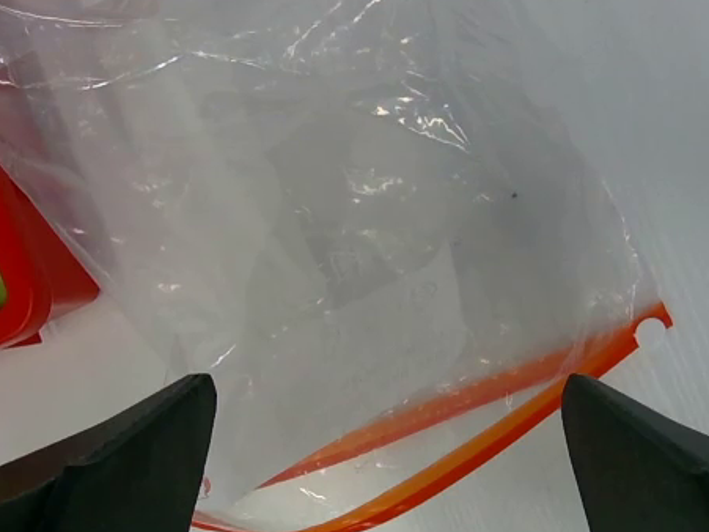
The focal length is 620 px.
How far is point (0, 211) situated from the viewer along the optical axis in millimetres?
280

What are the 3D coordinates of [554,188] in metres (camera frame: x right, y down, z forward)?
(0.098, -0.038, 0.301)

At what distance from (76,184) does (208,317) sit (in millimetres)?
107

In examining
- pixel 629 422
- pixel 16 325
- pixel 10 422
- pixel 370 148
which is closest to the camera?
pixel 629 422

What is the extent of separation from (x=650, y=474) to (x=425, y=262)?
0.725 feet

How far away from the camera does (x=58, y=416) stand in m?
0.359

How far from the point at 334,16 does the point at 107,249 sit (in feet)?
0.579

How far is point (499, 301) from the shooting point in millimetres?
305

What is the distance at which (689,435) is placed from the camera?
9.9cm

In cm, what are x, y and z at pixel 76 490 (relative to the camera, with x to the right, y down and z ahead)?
(-3.9, 3.2, 8.6)

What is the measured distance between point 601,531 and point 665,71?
0.247 metres

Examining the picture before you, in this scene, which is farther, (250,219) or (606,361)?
(250,219)

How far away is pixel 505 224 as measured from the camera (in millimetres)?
306

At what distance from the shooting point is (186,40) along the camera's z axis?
0.345m

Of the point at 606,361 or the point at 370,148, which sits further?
the point at 370,148

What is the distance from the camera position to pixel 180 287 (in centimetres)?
34.3

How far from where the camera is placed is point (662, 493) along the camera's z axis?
0.301 feet

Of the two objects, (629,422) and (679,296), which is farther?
(679,296)

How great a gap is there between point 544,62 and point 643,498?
252 mm

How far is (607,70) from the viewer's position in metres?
0.297

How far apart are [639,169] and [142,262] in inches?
10.41

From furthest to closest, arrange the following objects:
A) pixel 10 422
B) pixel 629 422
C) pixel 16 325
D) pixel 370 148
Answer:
pixel 10 422 > pixel 370 148 > pixel 16 325 > pixel 629 422

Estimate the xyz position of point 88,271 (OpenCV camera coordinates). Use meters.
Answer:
(-0.144, 0.004, 0.344)
